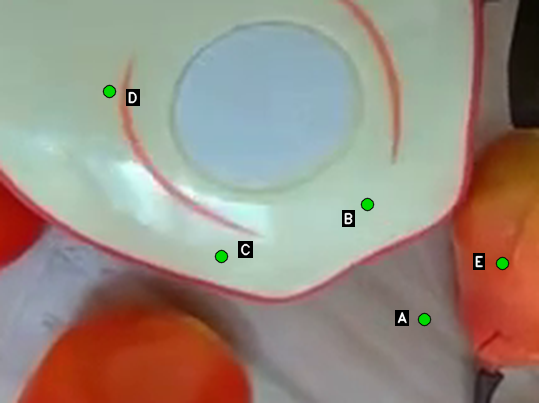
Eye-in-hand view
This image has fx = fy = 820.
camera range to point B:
9.1 centimeters
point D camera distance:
8.5 centimeters
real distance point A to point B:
3.9 centimeters
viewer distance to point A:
12.3 centimeters
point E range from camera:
10.2 centimeters
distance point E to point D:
5.3 centimeters
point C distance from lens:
9.1 centimeters
